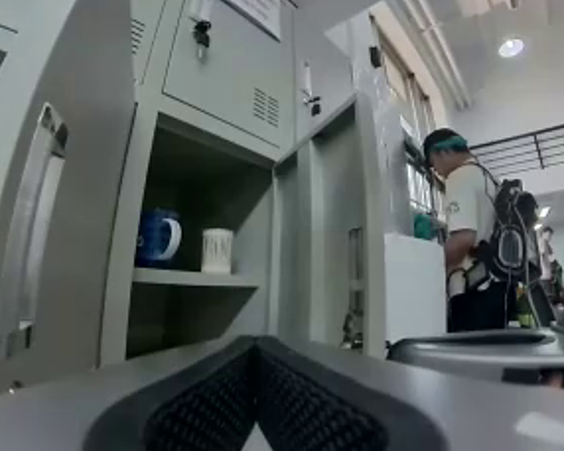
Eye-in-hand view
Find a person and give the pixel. x=464, y=255
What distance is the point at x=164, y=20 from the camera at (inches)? 14.7
